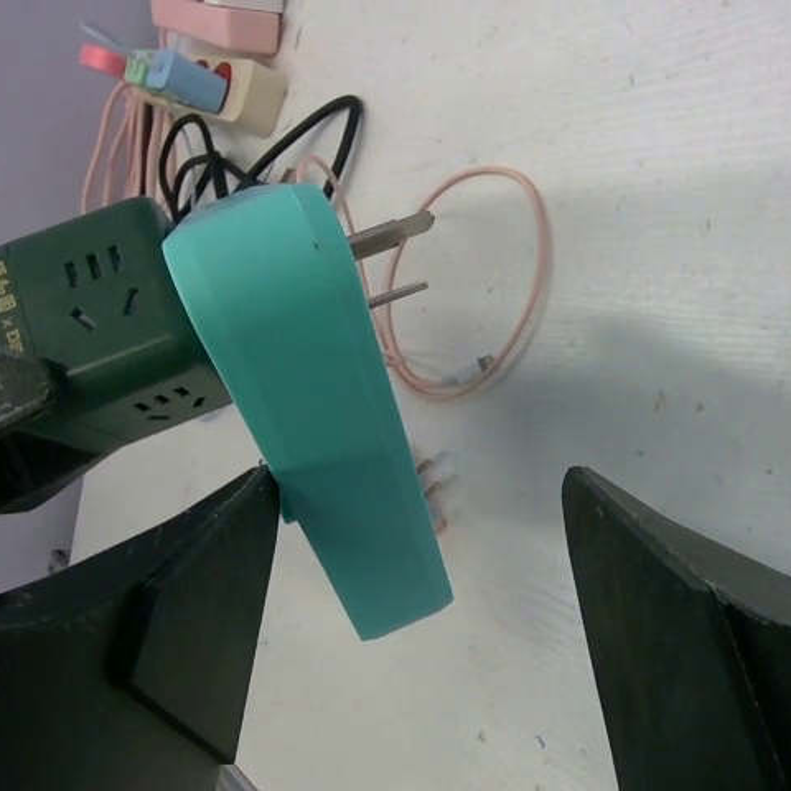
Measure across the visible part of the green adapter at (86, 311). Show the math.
True span ~ 6.7 cm
Edge pixels: (56, 227), (134, 440)
Span in the image = sqrt((134 - 56)**2 + (440 - 227)**2) = 227 px
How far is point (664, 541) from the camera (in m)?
0.098
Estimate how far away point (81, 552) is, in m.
0.677
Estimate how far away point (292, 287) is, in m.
0.115
